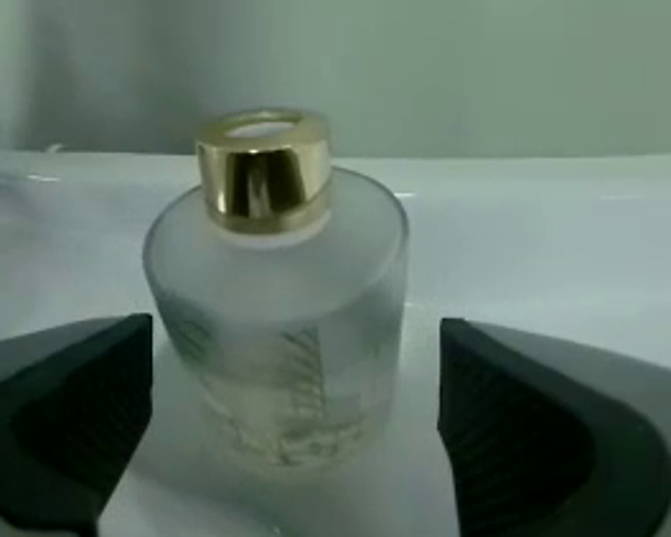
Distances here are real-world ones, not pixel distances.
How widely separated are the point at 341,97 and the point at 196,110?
12.7cm

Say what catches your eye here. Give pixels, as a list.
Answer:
- frosted glass bottle [275,314]

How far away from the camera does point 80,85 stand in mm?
295

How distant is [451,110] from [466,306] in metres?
0.17

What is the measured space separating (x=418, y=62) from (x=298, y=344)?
0.23 m

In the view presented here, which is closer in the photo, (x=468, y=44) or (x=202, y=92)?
(x=468, y=44)

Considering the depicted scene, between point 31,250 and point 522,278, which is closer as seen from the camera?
point 522,278

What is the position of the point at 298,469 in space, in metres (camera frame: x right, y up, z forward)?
(-0.010, -0.063, 0.123)

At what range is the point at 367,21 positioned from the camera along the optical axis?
23.0 centimetres

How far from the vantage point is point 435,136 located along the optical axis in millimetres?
277

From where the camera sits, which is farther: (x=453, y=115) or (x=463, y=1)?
(x=453, y=115)

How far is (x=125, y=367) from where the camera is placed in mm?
81

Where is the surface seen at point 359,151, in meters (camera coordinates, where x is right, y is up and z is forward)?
(0.020, 0.090, 0.292)

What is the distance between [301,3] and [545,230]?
0.22 m

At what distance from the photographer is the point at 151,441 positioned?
0.428 feet

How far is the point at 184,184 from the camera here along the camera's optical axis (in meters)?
0.17

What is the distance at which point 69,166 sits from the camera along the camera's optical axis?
0.18 m

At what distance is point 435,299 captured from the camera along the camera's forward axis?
162 millimetres
